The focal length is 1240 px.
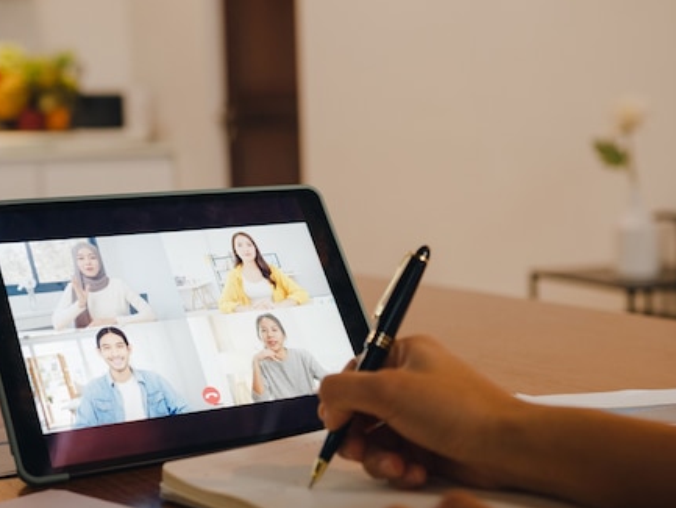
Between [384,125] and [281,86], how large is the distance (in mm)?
830

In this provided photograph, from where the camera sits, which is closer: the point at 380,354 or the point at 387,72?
the point at 380,354

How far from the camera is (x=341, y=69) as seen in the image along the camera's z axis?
4.27 metres

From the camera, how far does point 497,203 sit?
356 centimetres

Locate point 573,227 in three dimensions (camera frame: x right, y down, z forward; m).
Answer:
(0.62, -0.07, 3.29)

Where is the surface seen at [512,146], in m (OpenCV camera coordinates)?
(0.49, -0.30, 3.48)

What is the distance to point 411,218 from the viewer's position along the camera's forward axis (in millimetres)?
3953

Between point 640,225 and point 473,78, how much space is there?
3.17ft

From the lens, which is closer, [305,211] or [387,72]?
[305,211]

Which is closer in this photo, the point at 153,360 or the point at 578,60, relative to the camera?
the point at 153,360

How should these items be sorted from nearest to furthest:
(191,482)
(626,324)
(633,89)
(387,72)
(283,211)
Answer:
(191,482) → (283,211) → (626,324) → (633,89) → (387,72)

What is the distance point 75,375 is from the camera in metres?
0.71

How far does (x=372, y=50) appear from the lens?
409cm

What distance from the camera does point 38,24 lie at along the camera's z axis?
522 cm

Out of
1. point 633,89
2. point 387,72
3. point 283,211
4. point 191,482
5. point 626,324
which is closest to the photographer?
point 191,482

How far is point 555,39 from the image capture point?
10.9ft

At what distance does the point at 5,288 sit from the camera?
0.73m

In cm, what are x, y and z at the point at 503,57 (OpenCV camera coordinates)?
(46, -55, 349)

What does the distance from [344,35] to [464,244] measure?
37.9 inches

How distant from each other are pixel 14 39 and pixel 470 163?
94.4 inches

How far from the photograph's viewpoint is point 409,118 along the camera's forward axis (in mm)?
3914

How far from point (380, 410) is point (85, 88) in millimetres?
4987

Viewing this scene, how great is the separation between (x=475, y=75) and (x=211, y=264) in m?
2.89
